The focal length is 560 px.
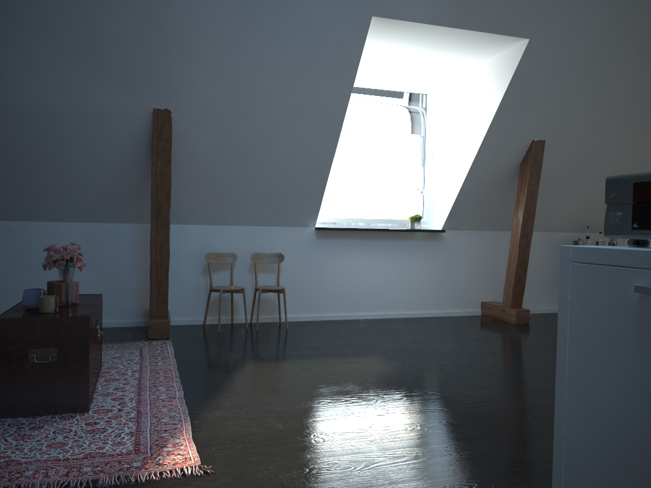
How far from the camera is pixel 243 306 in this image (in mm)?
5526

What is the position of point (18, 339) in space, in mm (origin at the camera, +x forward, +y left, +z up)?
(2732, 1487, -464)

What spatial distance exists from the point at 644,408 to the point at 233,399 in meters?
2.17

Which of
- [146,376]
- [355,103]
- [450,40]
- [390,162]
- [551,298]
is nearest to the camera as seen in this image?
[146,376]

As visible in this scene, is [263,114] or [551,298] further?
[551,298]

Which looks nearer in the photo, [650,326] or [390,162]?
[650,326]

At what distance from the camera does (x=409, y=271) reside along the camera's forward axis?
6063 mm

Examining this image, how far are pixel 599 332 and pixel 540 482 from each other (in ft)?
2.97

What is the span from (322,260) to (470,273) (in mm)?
1744

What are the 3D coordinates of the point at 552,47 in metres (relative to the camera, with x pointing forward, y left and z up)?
(4.89, -1.97, 1.70)

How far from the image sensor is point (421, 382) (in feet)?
11.6

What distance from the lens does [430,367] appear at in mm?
3907

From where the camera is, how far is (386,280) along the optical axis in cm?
598

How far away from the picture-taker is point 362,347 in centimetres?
450

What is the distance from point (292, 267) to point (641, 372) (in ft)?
14.4

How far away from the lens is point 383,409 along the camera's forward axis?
299cm

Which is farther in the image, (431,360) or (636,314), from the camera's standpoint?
(431,360)

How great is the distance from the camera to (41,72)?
4.07 metres

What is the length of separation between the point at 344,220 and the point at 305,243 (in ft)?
1.85

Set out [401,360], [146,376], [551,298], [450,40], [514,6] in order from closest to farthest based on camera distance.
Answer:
[146,376], [401,360], [514,6], [450,40], [551,298]

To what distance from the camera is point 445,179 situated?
609 centimetres

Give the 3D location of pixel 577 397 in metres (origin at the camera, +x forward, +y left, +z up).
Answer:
(1.63, -0.73, -0.44)

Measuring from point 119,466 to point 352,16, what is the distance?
3489 mm
